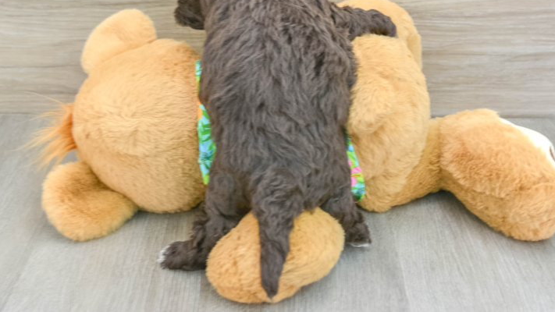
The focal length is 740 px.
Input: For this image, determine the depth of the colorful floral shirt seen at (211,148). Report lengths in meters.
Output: About 0.711 meters from the camera.
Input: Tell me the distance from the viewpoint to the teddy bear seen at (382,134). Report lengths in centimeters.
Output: Looks like 70.4 centimeters.
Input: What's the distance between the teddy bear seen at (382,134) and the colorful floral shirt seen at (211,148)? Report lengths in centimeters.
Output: I'd say 16.4 centimeters.
